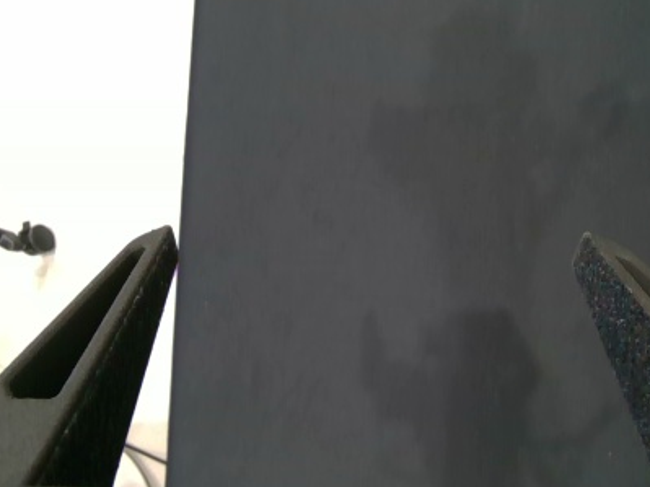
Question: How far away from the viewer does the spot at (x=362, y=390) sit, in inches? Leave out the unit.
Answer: 16.6

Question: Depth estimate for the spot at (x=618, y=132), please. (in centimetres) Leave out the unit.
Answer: 38.7

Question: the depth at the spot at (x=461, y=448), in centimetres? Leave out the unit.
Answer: 39.6

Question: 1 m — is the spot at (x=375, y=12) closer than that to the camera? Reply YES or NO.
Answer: YES

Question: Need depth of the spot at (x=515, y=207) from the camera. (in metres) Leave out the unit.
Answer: 0.402

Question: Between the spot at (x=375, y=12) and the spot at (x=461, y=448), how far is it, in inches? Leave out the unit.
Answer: 14.1

